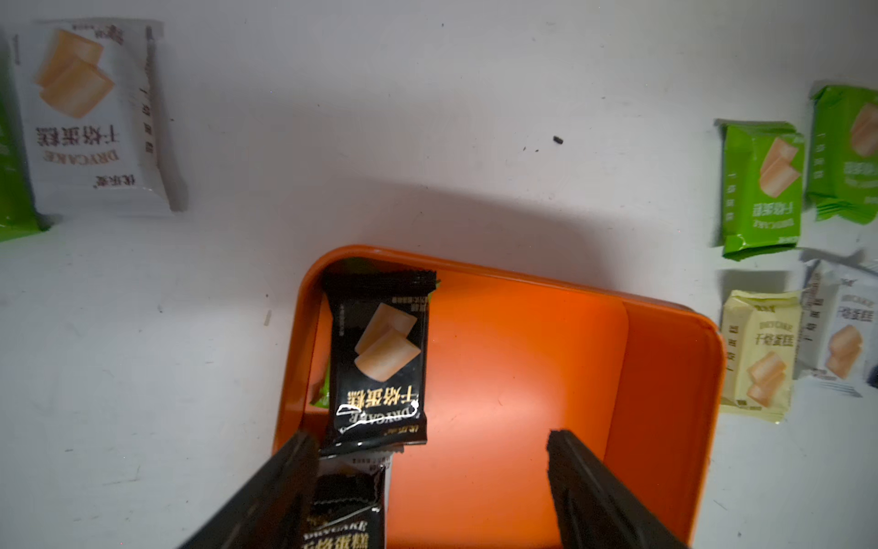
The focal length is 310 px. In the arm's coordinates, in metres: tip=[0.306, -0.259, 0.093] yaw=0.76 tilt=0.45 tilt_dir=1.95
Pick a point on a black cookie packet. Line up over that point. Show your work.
Black cookie packet: at (379, 305)
Spot straight below the gripper: (416, 378)
Gap right in the image ~ -0.016 m
Gap up in the image ~ 0.032 m
Image right, in the arm's axes = (cos(yaw), sin(yaw)) = (cos(0.76), sin(0.76)) = (0.725, 0.689)
Image up, in the arm's axes = (-sin(yaw), cos(yaw)) = (-0.689, 0.725)
Move = gap right * image right + gap up * image up = -0.016 * (0.725, 0.689) + 0.032 * (-0.689, 0.725) = (-0.034, 0.012) m
Target = tip + move = (0.306, -0.259) + (-0.034, 0.012) = (0.272, -0.247) m
Distance to move = sqrt((-0.034)**2 + 0.012**2) = 0.036 m
Lined up already (within 0.02 m)? 0.036 >= 0.02, so no
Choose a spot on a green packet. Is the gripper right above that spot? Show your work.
Green packet: at (763, 149)
Spot straight below the gripper: (416, 378)
Gap right in the image ~ 0.207 m
Gap up in the image ~ 0.111 m
Image right, in the arm's axes = (cos(yaw), sin(yaw)) = (cos(0.76), sin(0.76)) = (0.725, 0.689)
Image up, in the arm's axes = (-sin(yaw), cos(yaw)) = (-0.689, 0.725)
Move = gap right * image right + gap up * image up = 0.207 * (0.725, 0.689) + 0.111 * (-0.689, 0.725) = (0.074, 0.223) m
Target = tip + move = (0.306, -0.259) + (0.074, 0.223) = (0.380, -0.036) m
Distance to move = sqrt(0.074**2 + 0.223**2) = 0.235 m
Lined up (within 0.02 m)? 0.235 >= 0.02, so no
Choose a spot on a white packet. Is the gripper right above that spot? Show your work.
White packet: at (80, 63)
Spot straight below the gripper: (416, 378)
Gap right in the image ~ -0.142 m
Gap up in the image ~ 0.131 m
Image right, in the arm's axes = (cos(yaw), sin(yaw)) = (cos(0.76), sin(0.76)) = (0.725, 0.689)
Image up, in the arm's axes = (-sin(yaw), cos(yaw)) = (-0.689, 0.725)
Move = gap right * image right + gap up * image up = -0.142 * (0.725, 0.689) + 0.131 * (-0.689, 0.725) = (-0.193, -0.003) m
Target = tip + move = (0.306, -0.259) + (-0.193, -0.003) = (0.113, -0.262) m
Distance to move = sqrt((-0.193)**2 + (-0.003)**2) = 0.193 m
Lined up (within 0.02 m)? 0.193 >= 0.02, so no
